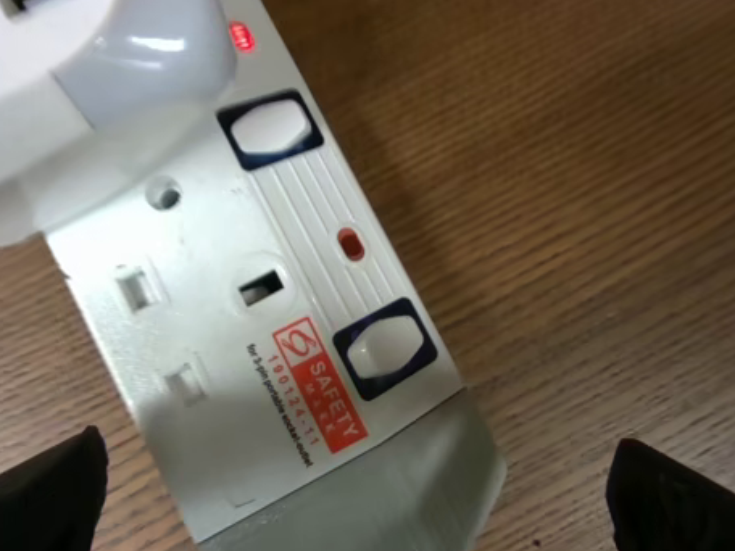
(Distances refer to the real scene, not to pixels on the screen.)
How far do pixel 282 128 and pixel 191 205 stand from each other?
2.7cm

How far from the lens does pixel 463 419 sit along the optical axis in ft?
0.379

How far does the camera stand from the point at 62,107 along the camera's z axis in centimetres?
8.4

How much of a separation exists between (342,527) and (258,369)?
0.036 m

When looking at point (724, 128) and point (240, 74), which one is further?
point (724, 128)

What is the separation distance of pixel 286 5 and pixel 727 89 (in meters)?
0.127

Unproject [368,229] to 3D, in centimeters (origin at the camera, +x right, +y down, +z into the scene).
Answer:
(0.0, -1.0, 11.8)

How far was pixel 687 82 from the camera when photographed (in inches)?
5.83

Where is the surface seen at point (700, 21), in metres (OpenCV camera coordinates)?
(0.096, -0.073, 0.151)

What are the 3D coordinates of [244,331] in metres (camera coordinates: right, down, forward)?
(-0.026, 0.012, 0.109)

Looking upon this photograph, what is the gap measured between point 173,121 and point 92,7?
23mm

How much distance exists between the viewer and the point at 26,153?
0.086m

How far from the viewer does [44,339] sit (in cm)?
13.0

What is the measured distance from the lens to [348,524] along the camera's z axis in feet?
0.351

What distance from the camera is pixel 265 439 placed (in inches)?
4.21

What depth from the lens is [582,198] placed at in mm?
142

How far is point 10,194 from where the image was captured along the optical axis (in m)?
0.091

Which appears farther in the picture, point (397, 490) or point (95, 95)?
point (397, 490)

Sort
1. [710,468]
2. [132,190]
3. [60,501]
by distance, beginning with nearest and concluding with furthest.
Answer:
[60,501] < [132,190] < [710,468]

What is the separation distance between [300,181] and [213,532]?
0.075 metres

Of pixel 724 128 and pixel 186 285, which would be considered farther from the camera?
pixel 724 128

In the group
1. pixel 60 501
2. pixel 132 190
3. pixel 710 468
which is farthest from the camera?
pixel 710 468
